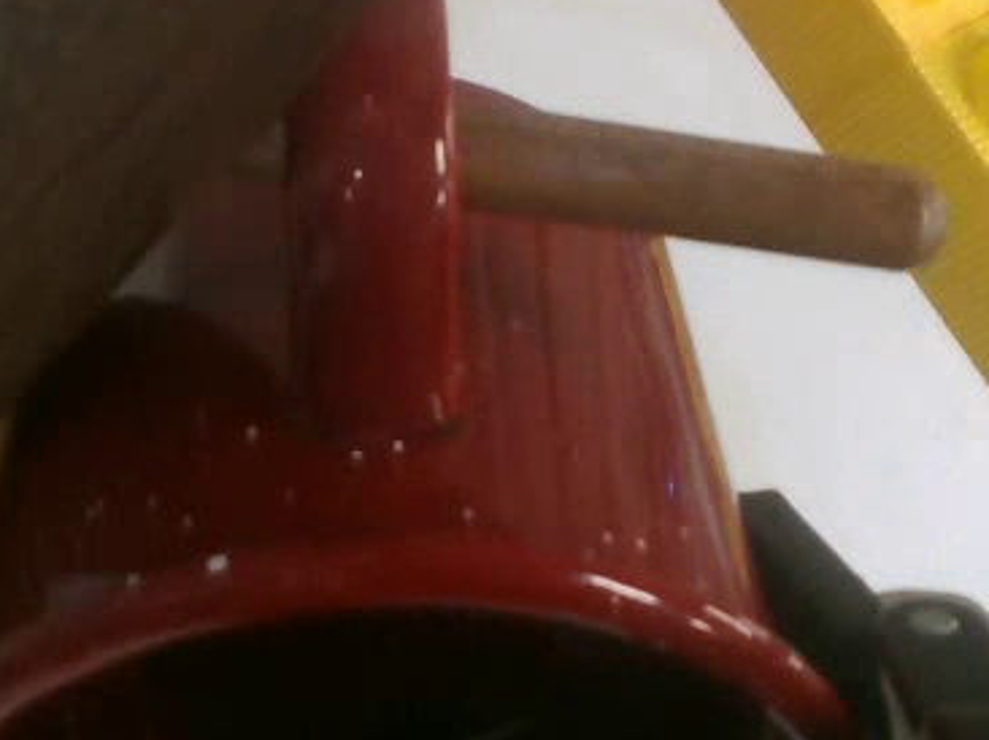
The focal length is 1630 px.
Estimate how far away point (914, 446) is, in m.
0.421
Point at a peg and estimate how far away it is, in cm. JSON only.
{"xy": [717, 190], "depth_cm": 14.1}
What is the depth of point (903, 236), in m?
0.140
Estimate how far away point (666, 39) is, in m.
0.445
